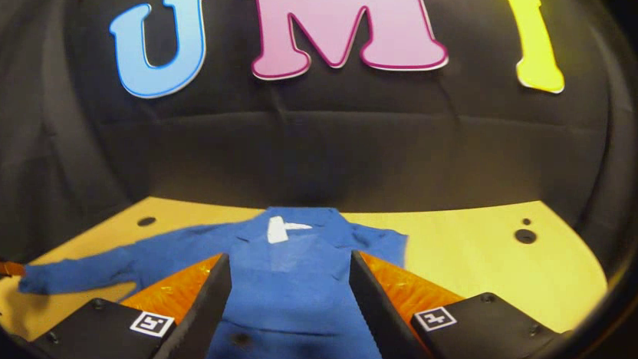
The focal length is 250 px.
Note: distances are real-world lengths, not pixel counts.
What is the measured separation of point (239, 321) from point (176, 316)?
0.212 metres

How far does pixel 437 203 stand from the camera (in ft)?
1.608

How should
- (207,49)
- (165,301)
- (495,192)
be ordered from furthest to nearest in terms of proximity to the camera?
(495,192) → (207,49) → (165,301)

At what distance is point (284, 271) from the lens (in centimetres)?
34.3

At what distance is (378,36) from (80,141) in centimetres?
83.6

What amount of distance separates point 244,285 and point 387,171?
342mm

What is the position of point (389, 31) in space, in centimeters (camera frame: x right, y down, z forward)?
(12.7, -27.1, 32.5)

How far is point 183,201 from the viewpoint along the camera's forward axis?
1.968ft

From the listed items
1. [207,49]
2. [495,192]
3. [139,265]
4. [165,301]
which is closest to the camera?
[165,301]

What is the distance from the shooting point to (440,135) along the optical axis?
0.412 metres

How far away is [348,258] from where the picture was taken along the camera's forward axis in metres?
0.369

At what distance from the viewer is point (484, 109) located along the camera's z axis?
14.39 inches

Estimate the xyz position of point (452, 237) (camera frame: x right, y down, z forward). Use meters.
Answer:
(0.253, 0.126, 0.402)

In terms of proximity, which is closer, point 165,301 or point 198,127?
point 165,301

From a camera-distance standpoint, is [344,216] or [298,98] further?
[344,216]

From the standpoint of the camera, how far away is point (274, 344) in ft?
0.683

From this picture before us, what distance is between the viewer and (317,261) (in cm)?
36.8

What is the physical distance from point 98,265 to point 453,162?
0.732 meters

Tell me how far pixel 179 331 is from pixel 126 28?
69.4 cm

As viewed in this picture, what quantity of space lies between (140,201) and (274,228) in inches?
20.35

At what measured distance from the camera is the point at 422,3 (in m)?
0.284

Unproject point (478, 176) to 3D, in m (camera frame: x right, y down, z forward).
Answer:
(0.341, 0.001, 0.441)

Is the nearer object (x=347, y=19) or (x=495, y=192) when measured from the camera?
(x=347, y=19)
